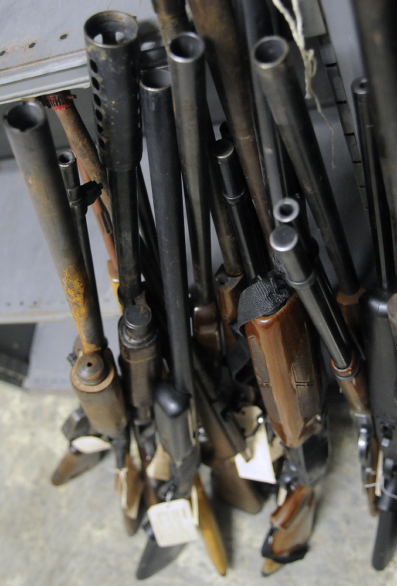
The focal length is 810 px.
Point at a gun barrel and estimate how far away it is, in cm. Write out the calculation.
Position in the image: (169, 217)
Edge pixels: (155, 72), (185, 391)
Span in pixels = √((185 − 155)² + (391 − 72)²) = 320 px
Actual span ≈ 36.8 cm
Distance = focal length × actual span / span in pixels = 810 × 36.8 / 320 = 93.1 cm
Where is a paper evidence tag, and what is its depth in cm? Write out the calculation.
Position in the image: (257, 450)
Edge pixels: (251, 406), (258, 481)
Span in pixels = √((258 − 251)² + (481 − 406)²) = 75 px
Actual span ≈ 11.4 cm
Distance = focal length × actual span / span in pixels = 810 × 11.4 / 75 = 123.1 cm
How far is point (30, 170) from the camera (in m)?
0.831
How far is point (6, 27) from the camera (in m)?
0.980
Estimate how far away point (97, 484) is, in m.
1.455
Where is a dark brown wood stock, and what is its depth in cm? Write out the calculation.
Position in the image: (286, 371)
Edge pixels: (278, 312), (298, 445)
Span in pixels = √((298 − 278)² + (445 − 312)²) = 134 px
Actual span ≈ 17.1 cm
Distance = focal length × actual span / span in pixels = 810 × 17.1 / 134 = 103.4 cm
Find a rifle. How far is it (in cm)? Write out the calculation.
Position in the image: (123, 204)
Edge pixels: (109, 11), (137, 496)
Span in pixels = √((137 − 109)² + (496 − 11)²) = 486 px
Actual span ≈ 56.1 cm
Distance = focal length × actual span / span in pixels = 810 × 56.1 / 486 = 93.5 cm
